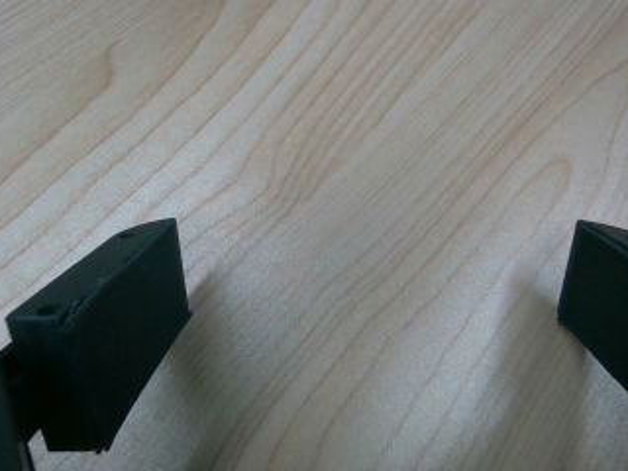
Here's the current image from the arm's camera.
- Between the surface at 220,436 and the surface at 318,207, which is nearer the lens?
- the surface at 220,436
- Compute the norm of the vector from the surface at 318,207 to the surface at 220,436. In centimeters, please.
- 5.7 centimetres
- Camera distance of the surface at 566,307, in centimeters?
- 9.1 centimetres
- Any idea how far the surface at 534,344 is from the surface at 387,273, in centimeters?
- 3.7 centimetres
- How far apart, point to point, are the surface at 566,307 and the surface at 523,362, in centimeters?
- 1.6 centimetres
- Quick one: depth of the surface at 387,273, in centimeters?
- 10.2 centimetres
